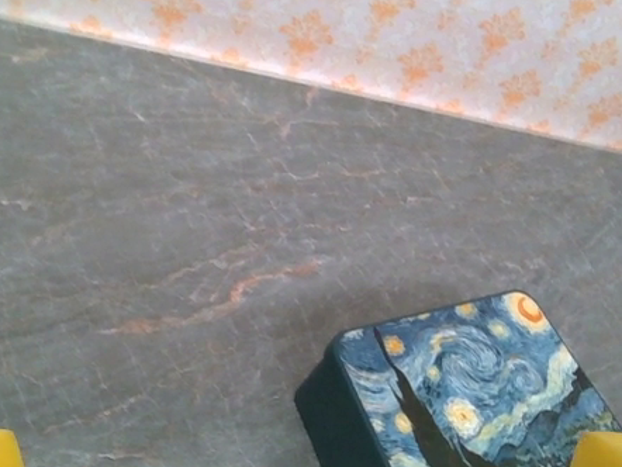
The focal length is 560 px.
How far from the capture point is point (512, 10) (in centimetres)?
61.6

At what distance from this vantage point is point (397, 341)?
1.085 ft

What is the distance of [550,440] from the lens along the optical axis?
326 millimetres

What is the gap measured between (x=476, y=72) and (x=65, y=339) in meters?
0.55

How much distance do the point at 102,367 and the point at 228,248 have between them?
13.4 cm

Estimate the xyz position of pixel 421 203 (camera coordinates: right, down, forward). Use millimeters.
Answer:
(107, -29, 547)

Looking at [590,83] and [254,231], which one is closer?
[254,231]

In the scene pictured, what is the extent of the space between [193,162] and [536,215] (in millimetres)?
370

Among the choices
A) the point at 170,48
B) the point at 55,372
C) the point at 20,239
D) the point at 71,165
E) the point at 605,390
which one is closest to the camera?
the point at 55,372

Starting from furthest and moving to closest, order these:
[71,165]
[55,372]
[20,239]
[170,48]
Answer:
1. [170,48]
2. [71,165]
3. [20,239]
4. [55,372]

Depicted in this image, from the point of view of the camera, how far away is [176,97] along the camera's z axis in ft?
1.69

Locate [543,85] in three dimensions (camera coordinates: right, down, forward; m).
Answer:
(0.290, -0.185, 0.705)

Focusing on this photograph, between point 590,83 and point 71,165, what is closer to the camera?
point 71,165

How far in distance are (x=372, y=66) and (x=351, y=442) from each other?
1.502ft

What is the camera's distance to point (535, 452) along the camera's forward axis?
316 millimetres

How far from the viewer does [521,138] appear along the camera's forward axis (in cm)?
69.8

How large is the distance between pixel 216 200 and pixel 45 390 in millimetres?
199

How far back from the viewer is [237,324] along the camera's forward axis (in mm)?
386

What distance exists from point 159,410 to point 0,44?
1.180ft

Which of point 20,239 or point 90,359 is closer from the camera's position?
point 90,359

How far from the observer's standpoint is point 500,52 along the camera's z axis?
656mm

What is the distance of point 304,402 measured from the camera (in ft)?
1.16

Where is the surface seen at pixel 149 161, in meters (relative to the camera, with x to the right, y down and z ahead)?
(-0.133, -0.060, 0.453)
